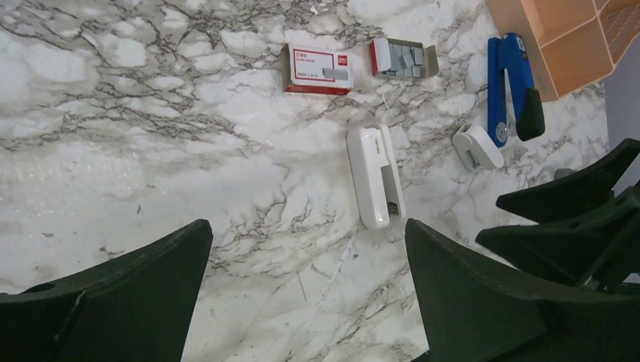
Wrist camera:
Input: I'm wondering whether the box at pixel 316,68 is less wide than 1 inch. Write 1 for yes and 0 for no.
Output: 0
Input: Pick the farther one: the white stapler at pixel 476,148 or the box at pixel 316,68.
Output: the white stapler
